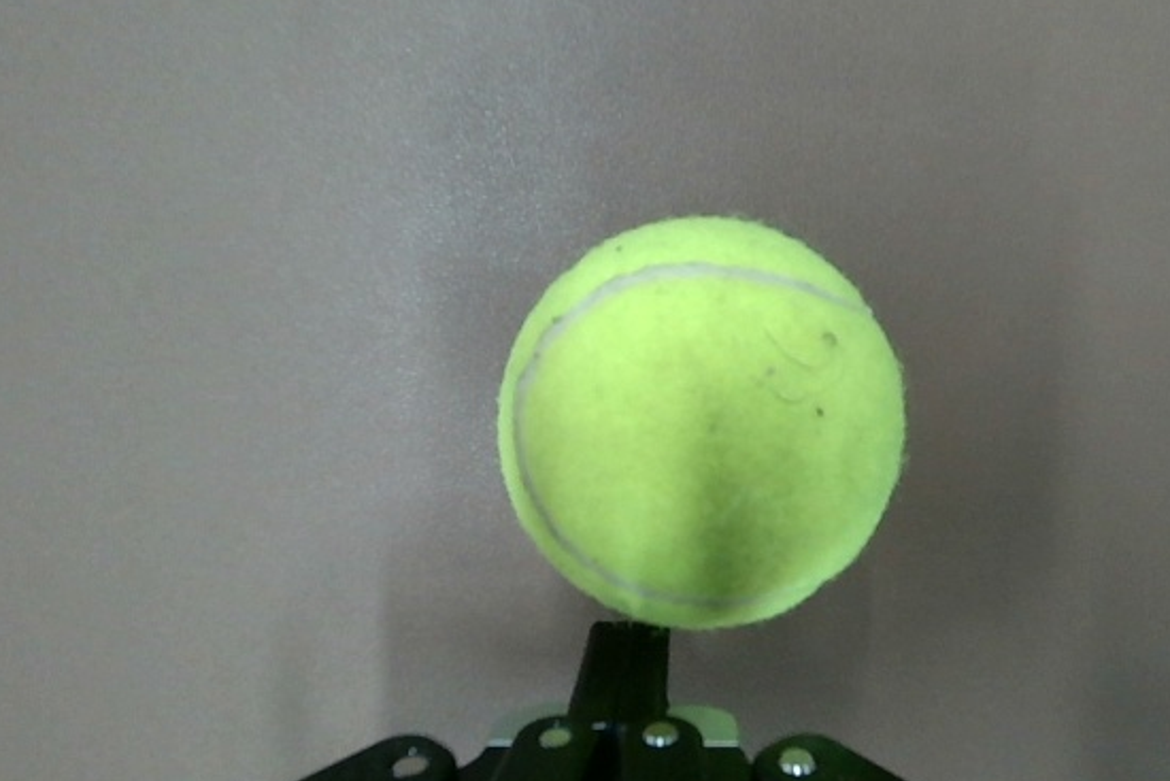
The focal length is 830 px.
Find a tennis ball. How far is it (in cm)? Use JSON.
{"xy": [703, 396], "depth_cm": 12.0}
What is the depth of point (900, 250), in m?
0.159
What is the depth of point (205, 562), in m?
0.155
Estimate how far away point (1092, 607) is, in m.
0.162
